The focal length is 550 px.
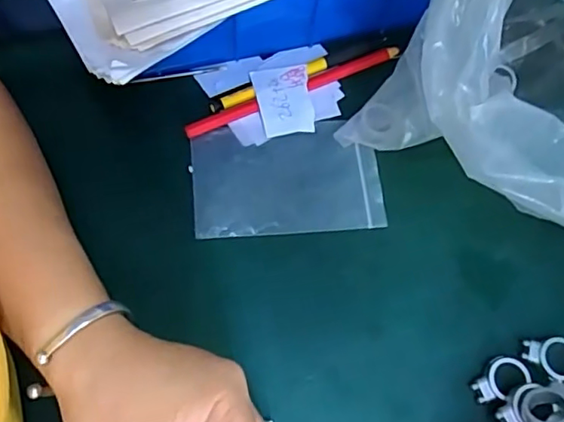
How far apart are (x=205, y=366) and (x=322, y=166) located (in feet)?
0.597

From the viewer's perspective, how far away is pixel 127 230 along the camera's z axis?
0.357 metres

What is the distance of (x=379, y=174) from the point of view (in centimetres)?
37.8

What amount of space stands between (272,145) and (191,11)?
120 millimetres

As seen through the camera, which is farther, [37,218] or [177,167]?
[177,167]

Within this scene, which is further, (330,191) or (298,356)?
(330,191)

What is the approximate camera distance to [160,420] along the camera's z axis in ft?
0.729

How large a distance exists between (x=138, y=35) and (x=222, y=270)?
0.486 ft

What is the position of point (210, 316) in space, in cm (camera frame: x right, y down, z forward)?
(-4.4, 6.6, 34.2)

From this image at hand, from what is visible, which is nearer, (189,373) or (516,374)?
(189,373)

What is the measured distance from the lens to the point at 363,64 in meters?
0.404

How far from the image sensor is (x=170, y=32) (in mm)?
282

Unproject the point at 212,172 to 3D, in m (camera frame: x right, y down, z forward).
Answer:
(-0.047, -0.025, 0.370)

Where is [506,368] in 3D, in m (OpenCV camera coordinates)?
(0.134, 0.094, 0.329)

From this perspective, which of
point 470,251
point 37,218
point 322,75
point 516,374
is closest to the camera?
point 37,218

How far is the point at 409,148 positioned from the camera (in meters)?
0.358

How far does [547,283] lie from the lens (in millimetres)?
357

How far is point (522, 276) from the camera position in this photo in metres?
0.358

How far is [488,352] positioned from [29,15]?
37.3 centimetres

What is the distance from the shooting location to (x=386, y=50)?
406 mm

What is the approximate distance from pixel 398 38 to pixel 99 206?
0.247 m

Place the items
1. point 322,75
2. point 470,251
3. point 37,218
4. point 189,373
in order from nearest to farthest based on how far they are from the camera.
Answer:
point 189,373
point 37,218
point 470,251
point 322,75

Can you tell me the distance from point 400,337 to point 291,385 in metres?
0.074
